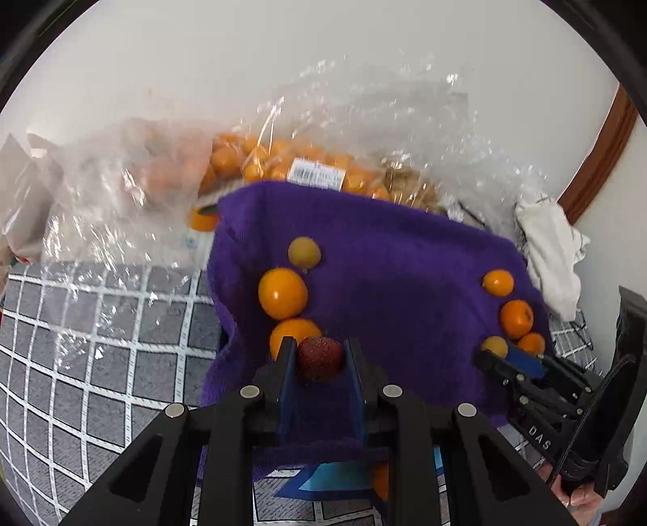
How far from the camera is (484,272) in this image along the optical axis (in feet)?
0.835

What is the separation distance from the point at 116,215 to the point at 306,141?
208 millimetres

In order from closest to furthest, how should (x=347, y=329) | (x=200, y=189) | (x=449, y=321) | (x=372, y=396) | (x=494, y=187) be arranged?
(x=372, y=396) → (x=347, y=329) → (x=449, y=321) → (x=200, y=189) → (x=494, y=187)

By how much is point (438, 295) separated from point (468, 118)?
27.2cm

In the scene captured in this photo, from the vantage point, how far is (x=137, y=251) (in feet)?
0.538

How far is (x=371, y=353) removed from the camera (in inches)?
6.84

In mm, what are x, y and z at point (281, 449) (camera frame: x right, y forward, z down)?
(-18, 98, 81)

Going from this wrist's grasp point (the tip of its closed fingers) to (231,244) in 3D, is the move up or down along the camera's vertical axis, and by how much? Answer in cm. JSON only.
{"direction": "up", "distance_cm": 5.9}

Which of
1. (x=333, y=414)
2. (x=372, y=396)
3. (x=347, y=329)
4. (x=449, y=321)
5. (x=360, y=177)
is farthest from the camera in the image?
(x=360, y=177)

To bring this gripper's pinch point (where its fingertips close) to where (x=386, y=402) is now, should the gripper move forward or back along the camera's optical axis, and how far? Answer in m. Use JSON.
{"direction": "back", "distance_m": 0.059}

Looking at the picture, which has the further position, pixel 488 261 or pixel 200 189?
pixel 488 261

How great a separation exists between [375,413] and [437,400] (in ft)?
0.416

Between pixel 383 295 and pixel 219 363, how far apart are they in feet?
0.461

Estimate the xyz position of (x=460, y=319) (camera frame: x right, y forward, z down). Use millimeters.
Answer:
(136, 211, 37)

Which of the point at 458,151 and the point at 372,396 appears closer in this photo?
the point at 372,396

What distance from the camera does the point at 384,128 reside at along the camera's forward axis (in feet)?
0.845

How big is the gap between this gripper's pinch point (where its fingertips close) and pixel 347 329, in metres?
0.054

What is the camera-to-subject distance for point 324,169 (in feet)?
0.790

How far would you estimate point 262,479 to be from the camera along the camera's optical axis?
0.370 ft

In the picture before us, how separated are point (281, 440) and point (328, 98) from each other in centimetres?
30.1

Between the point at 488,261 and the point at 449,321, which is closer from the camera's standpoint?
the point at 449,321

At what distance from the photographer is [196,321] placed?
0.511 ft

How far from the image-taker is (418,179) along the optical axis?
26.8 centimetres

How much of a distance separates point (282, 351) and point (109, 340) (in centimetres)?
14.4

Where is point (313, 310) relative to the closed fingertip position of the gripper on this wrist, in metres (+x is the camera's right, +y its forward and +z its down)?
(-0.004, 0.052, -0.013)

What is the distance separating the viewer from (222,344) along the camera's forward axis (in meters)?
0.153

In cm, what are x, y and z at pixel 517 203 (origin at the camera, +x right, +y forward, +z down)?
(34.5, 31.5, -13.5)
